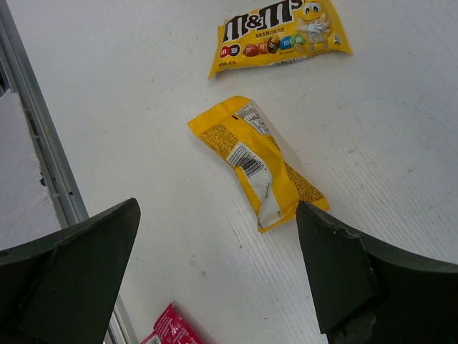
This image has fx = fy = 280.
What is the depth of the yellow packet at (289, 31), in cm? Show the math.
Physical span ≈ 11.2 cm
Edges: (218, 44), (340, 22)
Span in the image = sqrt((340 - 218)^2 + (44 - 22)^2) = 124 px
Distance from the camera = focal length * physical span / span in the image = 280 * 11.2 / 124 = 25.3 cm
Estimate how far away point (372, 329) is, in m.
0.074
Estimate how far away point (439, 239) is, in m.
0.211
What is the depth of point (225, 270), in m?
0.270
